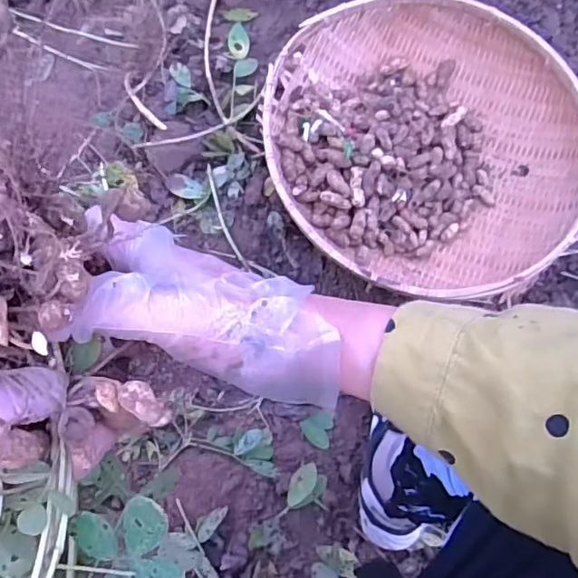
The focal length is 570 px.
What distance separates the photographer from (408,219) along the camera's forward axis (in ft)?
2.337

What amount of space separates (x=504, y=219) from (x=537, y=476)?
1.841ft

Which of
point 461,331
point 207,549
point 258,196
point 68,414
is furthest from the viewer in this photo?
point 258,196

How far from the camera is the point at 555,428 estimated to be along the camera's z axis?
21.8cm

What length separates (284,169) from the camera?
0.701m

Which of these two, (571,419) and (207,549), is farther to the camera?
(207,549)

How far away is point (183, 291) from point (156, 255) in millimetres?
33

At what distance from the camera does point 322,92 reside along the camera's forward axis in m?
0.745

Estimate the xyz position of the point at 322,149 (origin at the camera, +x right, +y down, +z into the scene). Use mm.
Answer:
(41, -170, 701)

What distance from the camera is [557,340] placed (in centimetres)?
22.9

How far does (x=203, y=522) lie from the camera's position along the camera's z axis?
0.630 meters

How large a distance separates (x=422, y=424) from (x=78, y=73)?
2.334 feet

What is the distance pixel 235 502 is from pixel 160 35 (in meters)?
0.606

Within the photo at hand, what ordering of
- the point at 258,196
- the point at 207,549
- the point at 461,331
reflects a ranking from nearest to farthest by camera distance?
the point at 461,331
the point at 207,549
the point at 258,196

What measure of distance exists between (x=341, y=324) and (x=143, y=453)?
491mm

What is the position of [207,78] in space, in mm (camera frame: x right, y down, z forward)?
(-113, -288, 786)

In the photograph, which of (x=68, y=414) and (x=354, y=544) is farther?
(x=354, y=544)

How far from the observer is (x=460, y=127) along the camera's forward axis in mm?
741

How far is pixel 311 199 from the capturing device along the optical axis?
27.36 inches

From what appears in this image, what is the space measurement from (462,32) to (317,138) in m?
0.234

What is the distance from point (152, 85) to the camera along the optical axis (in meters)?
0.756

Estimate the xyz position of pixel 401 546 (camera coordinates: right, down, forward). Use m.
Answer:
(0.130, 0.298, 0.652)

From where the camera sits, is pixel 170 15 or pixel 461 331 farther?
pixel 170 15
